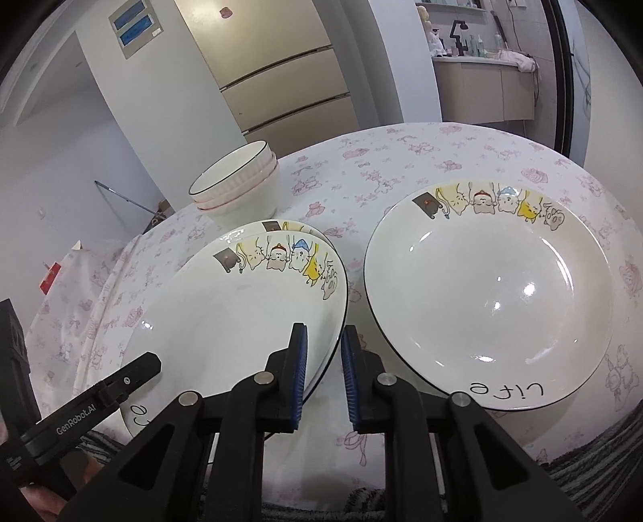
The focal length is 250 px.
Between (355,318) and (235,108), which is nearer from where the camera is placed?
(355,318)

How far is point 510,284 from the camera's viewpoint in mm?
149

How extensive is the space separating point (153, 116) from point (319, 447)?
76.24 inches

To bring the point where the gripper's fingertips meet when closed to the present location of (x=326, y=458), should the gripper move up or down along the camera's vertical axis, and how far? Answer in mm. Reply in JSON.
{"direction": "down", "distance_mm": 79}

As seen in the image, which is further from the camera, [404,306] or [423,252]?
[423,252]

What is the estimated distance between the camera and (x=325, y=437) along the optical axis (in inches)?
5.04

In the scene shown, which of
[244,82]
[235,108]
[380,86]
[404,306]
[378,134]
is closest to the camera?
[404,306]

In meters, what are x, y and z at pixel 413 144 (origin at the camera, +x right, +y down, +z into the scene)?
(0.153, -0.204, 0.349)

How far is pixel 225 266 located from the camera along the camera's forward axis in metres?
0.237

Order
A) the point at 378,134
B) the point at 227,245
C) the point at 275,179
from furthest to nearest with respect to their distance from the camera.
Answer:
the point at 378,134, the point at 275,179, the point at 227,245

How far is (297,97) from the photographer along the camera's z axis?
89.1cm

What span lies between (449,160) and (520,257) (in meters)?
0.192

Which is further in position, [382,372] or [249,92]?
[249,92]

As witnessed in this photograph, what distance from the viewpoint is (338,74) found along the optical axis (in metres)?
0.829

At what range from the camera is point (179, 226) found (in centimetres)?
44.0

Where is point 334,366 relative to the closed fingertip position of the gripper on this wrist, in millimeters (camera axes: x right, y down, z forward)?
(9, 30, 31)

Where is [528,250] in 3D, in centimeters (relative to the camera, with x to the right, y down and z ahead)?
(18.3, -1.6, 15.9)

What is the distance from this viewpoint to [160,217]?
108.01 inches

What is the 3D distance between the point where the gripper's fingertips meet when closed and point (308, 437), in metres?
0.071

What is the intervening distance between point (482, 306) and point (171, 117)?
6.133 ft

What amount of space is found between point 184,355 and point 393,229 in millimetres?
213

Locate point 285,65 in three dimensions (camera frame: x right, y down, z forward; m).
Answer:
(-0.146, -0.857, 0.773)

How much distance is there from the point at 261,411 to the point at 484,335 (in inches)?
5.76

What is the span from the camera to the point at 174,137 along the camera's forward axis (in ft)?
4.341

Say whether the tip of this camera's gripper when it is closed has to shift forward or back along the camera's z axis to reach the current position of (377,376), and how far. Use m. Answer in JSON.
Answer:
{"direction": "back", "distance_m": 0.051}

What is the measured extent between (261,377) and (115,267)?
53.8 centimetres

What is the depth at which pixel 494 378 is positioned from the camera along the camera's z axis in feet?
0.366
